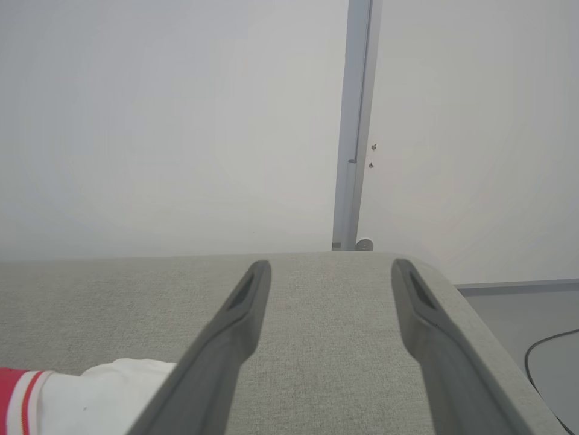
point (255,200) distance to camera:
564 mm
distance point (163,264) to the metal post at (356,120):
411 mm
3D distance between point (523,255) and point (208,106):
838 mm
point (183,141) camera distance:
511 mm
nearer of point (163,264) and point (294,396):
point (294,396)
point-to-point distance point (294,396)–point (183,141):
418 mm
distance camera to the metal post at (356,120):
551 mm
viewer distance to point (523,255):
718 mm
